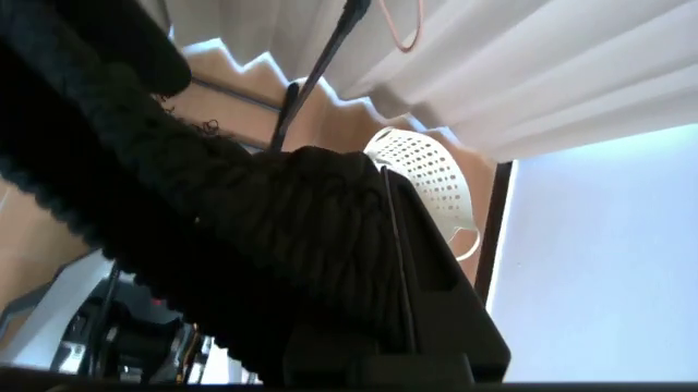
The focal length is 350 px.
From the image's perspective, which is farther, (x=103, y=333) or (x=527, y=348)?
(x=527, y=348)

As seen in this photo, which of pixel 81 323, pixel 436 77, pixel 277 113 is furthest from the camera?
pixel 277 113

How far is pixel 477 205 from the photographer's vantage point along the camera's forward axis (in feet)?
4.914

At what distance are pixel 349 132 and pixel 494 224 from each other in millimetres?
715

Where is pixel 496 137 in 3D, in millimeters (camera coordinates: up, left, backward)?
(224, -572, -1335)

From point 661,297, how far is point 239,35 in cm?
135.0

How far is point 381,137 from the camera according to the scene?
3.245 ft

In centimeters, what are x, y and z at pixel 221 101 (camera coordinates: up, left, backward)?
(32.2, 42.2, -119.0)

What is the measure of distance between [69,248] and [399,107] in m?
1.137

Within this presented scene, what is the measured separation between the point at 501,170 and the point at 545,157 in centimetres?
20.8

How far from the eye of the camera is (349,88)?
3.951 ft

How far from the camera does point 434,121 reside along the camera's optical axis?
1.327 meters

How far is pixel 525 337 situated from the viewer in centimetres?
120.1

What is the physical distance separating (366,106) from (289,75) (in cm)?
31.5

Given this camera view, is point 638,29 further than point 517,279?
No

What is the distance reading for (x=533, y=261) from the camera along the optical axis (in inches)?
49.54

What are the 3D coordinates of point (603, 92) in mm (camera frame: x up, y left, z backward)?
(263, -647, -874)

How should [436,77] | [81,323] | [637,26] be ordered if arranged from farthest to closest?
[436,77] → [81,323] → [637,26]

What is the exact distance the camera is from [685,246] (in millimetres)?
873

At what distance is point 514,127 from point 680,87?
1.521ft

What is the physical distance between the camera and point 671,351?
2.764 ft

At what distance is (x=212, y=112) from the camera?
1.177 metres

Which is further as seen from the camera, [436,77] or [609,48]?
[436,77]
